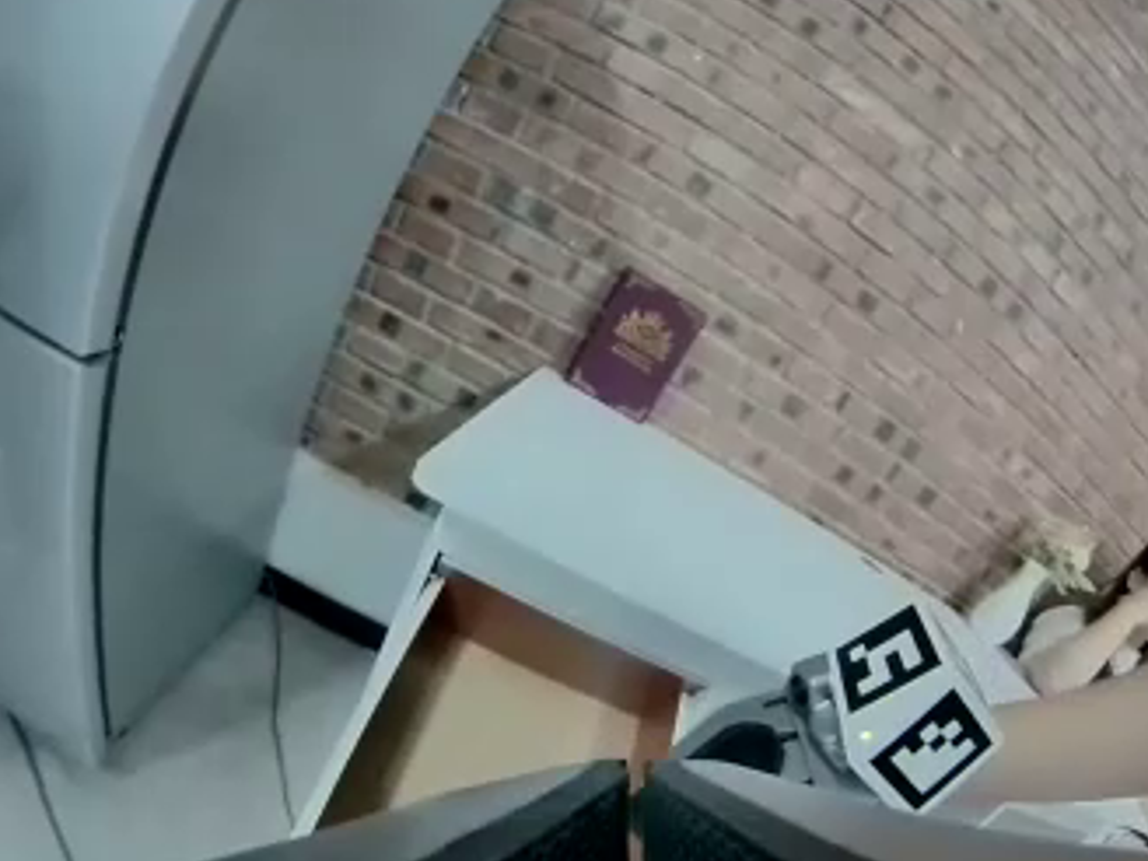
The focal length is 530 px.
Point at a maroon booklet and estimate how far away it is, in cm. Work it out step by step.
Location: (635, 348)
Opposite edges: (593, 322), (678, 370)
Size in the image = sqrt((678 - 593)^2 + (370 - 322)^2) = 98 px
Physical size: about 16.0 cm
Depth = focal length * physical size / size in the image = 530 * 16.0 / 98 = 86.5 cm
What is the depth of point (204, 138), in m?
0.318
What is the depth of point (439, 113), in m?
0.722
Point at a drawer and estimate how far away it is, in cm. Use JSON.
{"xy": [491, 708], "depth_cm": 54.0}
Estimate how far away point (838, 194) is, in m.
0.781
